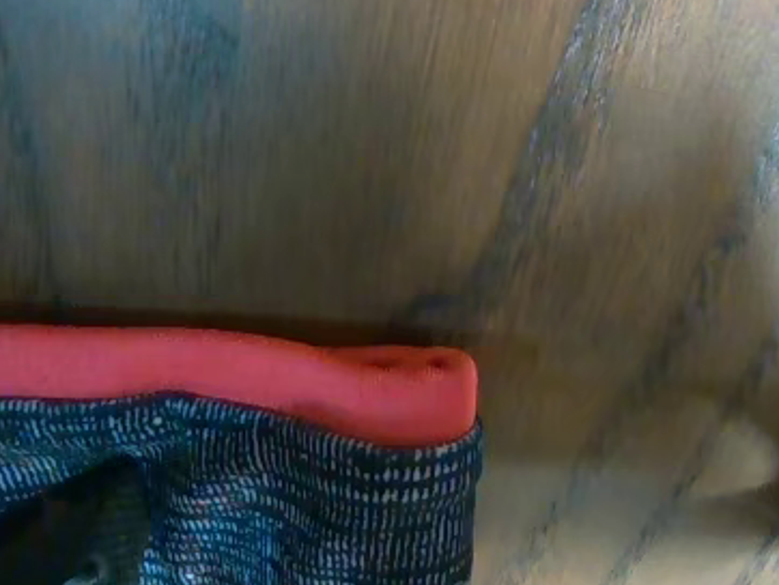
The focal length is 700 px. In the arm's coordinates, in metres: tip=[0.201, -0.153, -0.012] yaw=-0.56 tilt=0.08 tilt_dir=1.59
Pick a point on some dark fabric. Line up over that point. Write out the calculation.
Dark fabric: pixel (310, 536)
Spot straight below the gripper: (487, 521)
Gap right in the picture ≈ -0.022 m
Gap up in the picture ≈ 0.004 m
Picture right, in the arm's axes = (cos(yaw), sin(yaw)) = (cos(-0.56), sin(-0.56)) = (0.847, -0.531)
Picture up, in the arm's axes = (-sin(yaw), cos(yaw)) = (0.531, 0.847)
Move = gap right · picture right + gap up · picture up = -0.022 · (0.847, -0.531) + 0.004 · (0.531, 0.847) = (-0.017, 0.015) m
Target = tip + move = (0.201, -0.153) + (-0.017, 0.015) = (0.184, -0.138) m
Length of the move = √((-0.017)² + 0.015²) = 0.023 m
Lined up already (within 0.02 m)? 0.023 ≥ 0.02, so no
